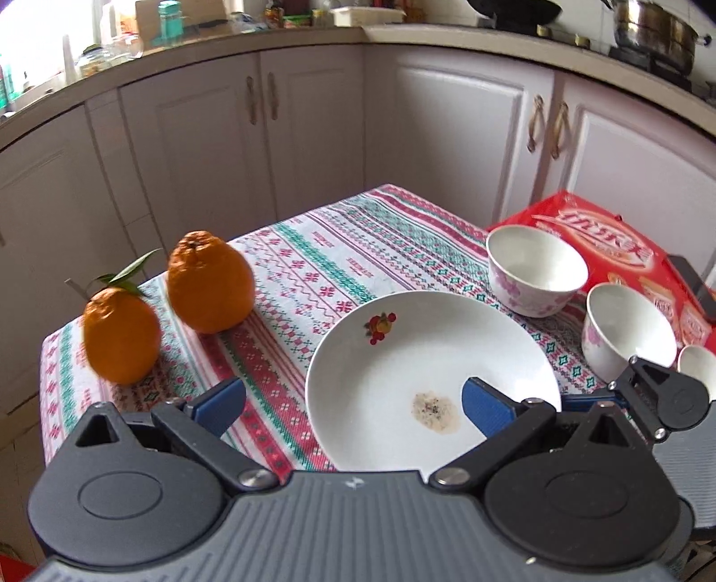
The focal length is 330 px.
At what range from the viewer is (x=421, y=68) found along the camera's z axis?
772 mm

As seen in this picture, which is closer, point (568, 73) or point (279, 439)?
point (279, 439)

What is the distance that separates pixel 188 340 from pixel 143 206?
0.670 meters

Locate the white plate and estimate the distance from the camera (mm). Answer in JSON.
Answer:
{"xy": [430, 381], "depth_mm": 257}

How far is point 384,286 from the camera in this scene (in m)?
0.340

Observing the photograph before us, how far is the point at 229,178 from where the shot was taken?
87.3cm

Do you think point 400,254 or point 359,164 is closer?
point 400,254

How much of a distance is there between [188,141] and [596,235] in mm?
940

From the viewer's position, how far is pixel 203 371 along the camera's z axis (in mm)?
262

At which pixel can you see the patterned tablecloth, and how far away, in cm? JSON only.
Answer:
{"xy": [313, 269], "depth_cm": 36.4}

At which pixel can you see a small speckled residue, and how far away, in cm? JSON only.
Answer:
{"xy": [436, 405], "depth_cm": 24.0}

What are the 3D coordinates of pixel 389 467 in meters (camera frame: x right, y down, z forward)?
(0.024, 0.112, 0.205)

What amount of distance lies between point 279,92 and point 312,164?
283 millimetres

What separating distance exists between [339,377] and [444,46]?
0.888 meters

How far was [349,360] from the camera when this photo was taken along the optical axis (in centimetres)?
25.5

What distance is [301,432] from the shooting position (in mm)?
225

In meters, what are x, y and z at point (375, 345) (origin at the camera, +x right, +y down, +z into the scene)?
(0.017, 0.037, 0.272)

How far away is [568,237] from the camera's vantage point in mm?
434

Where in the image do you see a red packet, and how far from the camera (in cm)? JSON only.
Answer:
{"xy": [627, 242], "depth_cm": 44.0}

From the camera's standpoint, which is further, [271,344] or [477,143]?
[477,143]

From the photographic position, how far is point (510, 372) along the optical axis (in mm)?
246
